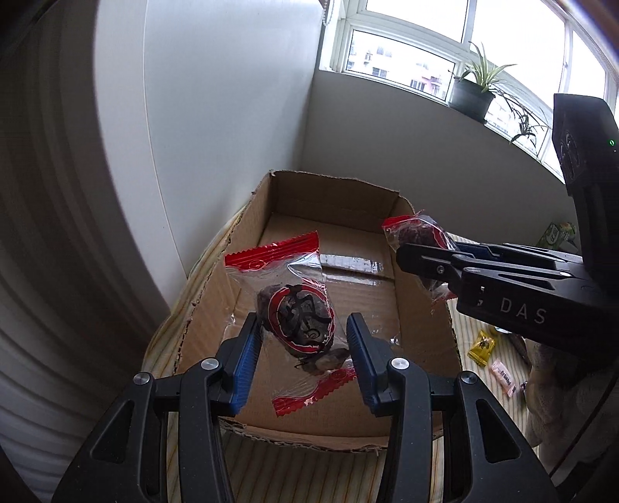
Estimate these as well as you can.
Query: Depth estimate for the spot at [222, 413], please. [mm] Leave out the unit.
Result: 62
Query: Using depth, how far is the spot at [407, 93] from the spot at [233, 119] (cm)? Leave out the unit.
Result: 56.9
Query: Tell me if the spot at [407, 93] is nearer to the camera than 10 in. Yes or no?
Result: no
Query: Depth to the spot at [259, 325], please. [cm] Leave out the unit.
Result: 10.6
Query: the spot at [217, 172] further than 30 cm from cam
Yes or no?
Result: no
